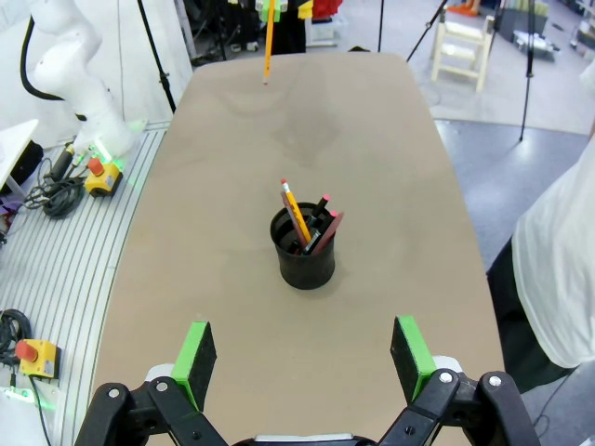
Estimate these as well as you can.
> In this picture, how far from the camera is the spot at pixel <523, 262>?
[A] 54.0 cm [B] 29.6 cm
A
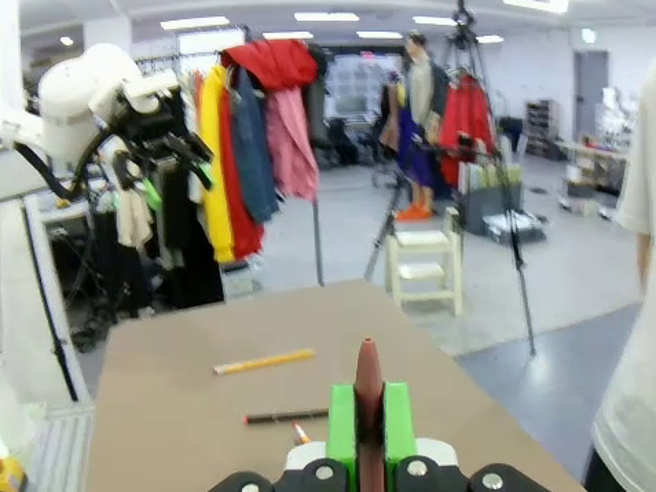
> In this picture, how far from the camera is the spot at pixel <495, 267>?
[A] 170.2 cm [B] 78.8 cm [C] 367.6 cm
C
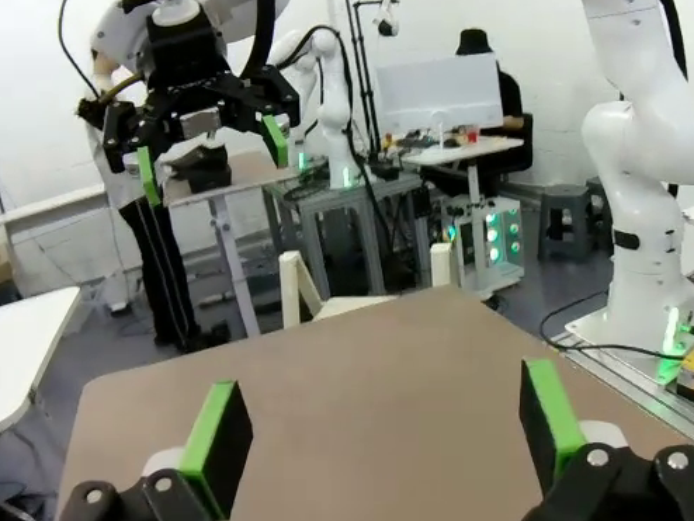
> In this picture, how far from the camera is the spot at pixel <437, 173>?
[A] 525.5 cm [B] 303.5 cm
B
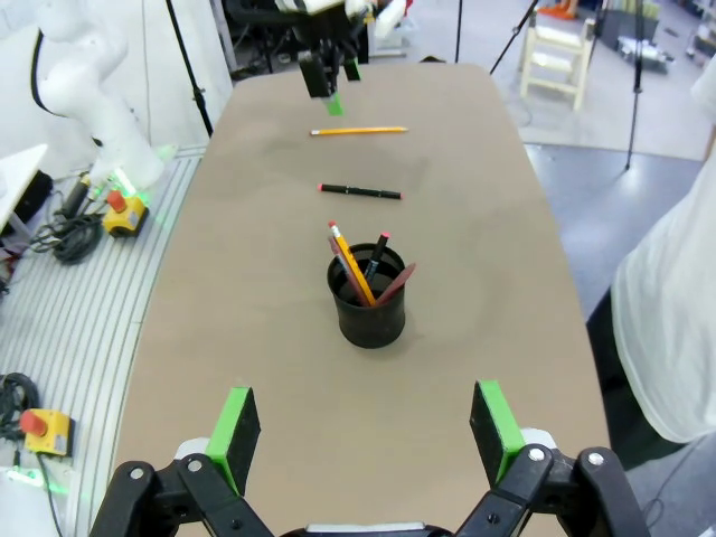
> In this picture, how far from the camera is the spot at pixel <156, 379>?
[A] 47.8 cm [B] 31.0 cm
A
